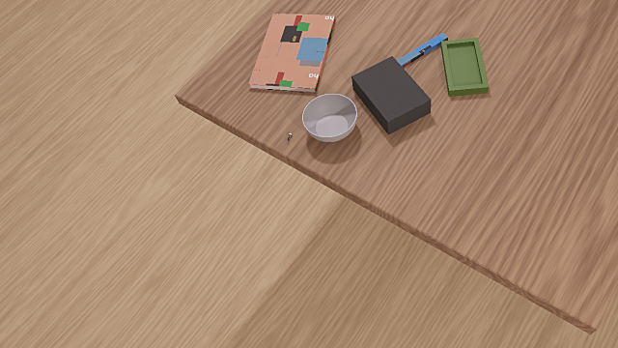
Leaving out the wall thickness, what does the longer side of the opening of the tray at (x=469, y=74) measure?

10.3 centimetres

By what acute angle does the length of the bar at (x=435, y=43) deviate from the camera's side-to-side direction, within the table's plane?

32 deg

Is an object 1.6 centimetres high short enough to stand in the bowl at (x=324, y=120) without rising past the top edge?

yes

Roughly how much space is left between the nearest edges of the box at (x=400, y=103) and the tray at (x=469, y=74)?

4.6 centimetres

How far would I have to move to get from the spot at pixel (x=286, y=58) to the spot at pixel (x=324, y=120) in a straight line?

17.2 centimetres

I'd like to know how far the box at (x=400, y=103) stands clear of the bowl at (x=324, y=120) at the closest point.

2.8 centimetres

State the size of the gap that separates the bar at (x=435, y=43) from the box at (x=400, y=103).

1.2 centimetres

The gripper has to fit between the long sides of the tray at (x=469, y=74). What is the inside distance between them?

5.0 centimetres

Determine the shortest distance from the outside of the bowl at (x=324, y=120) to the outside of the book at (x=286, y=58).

4.6 centimetres

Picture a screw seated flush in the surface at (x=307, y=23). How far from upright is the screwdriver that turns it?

0 deg

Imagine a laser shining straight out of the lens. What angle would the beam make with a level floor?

57 deg

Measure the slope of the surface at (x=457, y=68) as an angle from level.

1 deg

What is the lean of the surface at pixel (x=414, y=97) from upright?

90 deg

